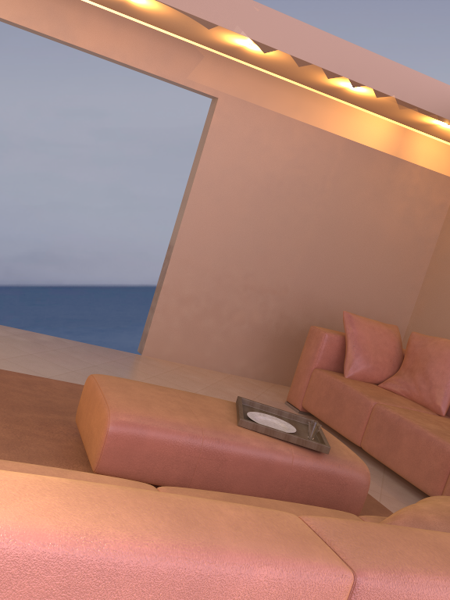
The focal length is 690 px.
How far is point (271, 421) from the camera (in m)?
3.263
